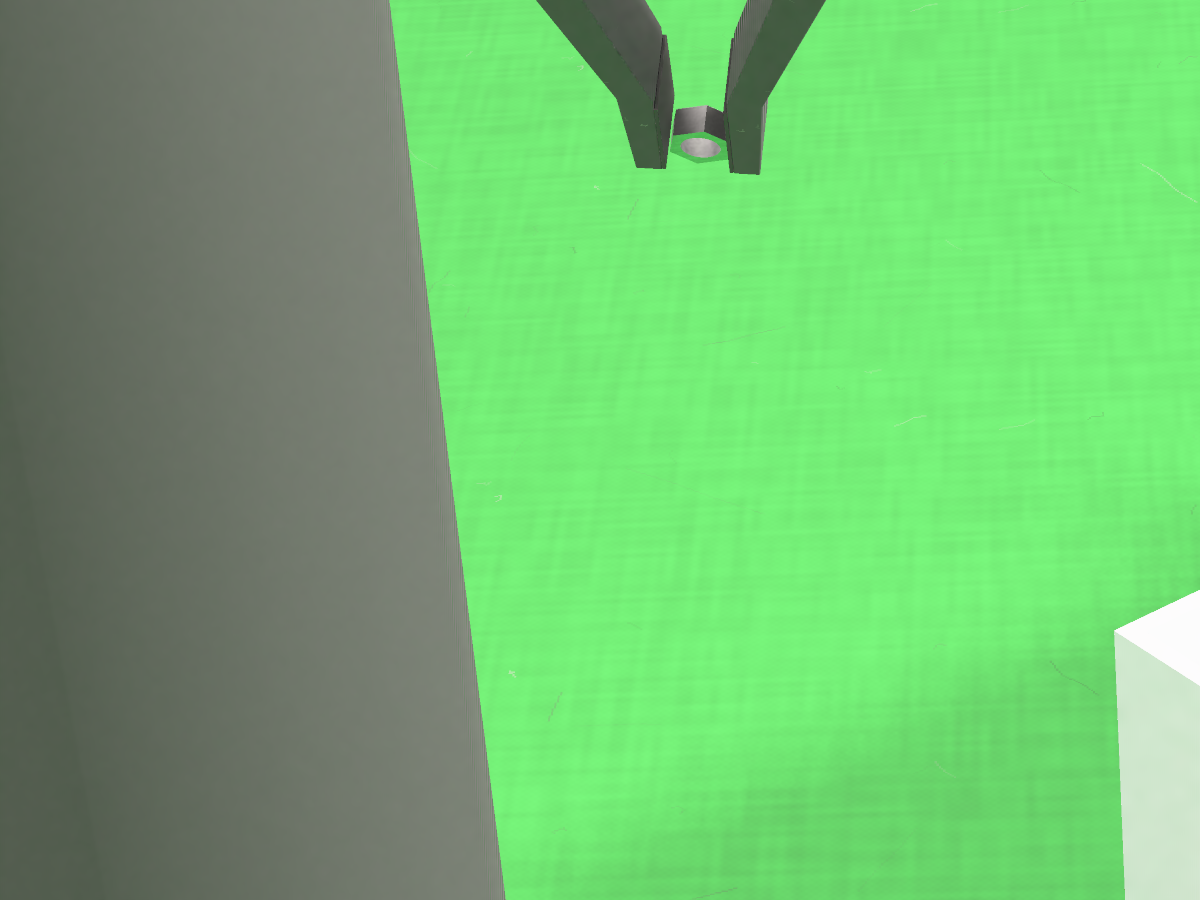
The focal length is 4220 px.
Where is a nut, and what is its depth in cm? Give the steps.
Pixel: (699, 134)
Endpoints: (671, 137), (724, 131)
Size in the image = sqrt((724 - 671)^2 + (137 - 131)^2) = 53 px
Real size ≈ 1.1 cm
Distance from the camera = focal length * real size / size in the image = 4220 * 1.1 / 53 = 87.6 cm
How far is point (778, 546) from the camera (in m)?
1.23
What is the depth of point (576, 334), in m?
1.35
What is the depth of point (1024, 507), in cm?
123.6
